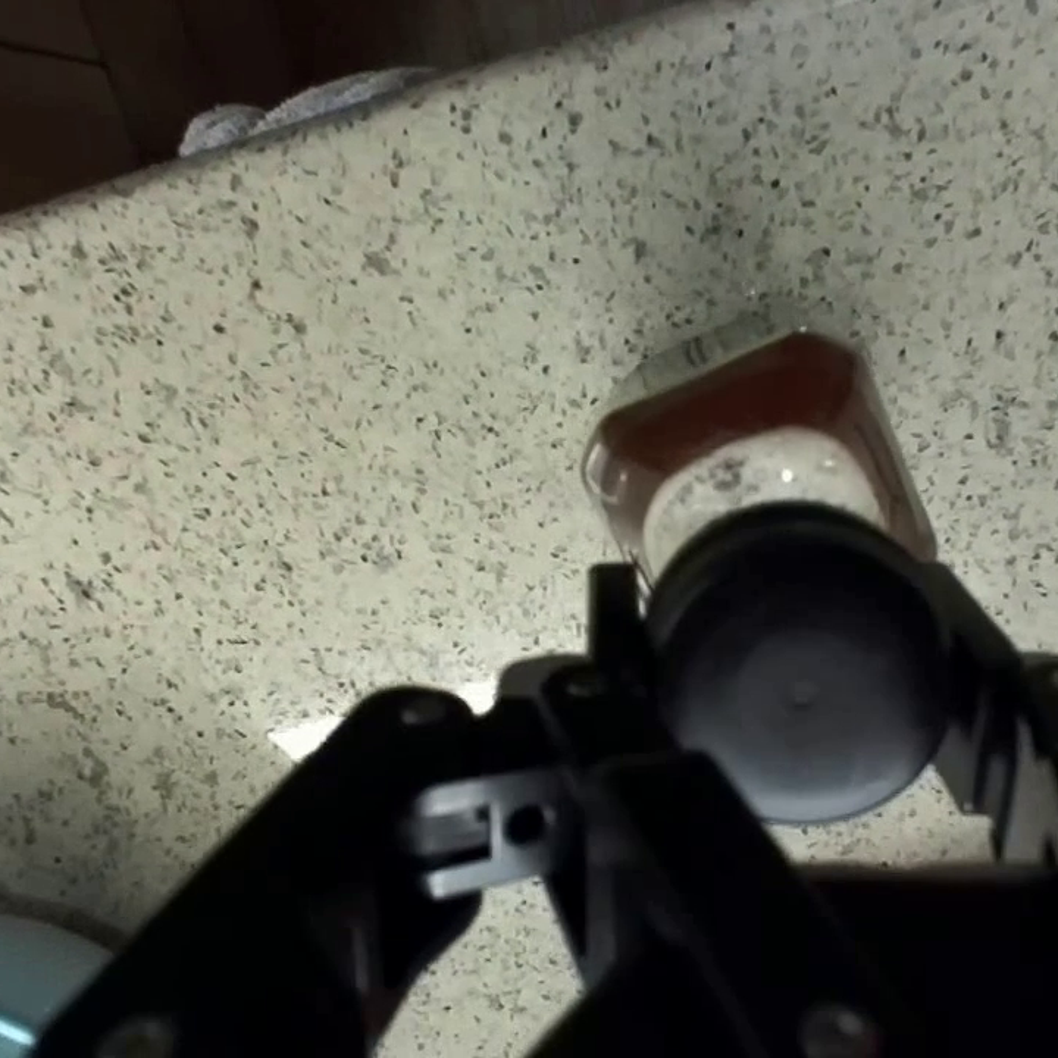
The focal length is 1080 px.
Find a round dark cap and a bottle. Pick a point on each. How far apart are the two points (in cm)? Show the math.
Round dark cap: at (791, 622), depth ≈ 13.7 cm
Bottle: at (739, 423), depth ≈ 19.5 cm
Offset in the image plane ≈ 3.1 cm
Depth offset = 19.5 − 13.7 = 5.8 cm
Straight-line distance = √(offset in the image plane² + depth offset²) = √(3.1² + 5.8²) = 6.6 cm
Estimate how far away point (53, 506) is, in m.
0.369
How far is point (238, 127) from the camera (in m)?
0.407
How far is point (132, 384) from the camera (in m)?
0.355
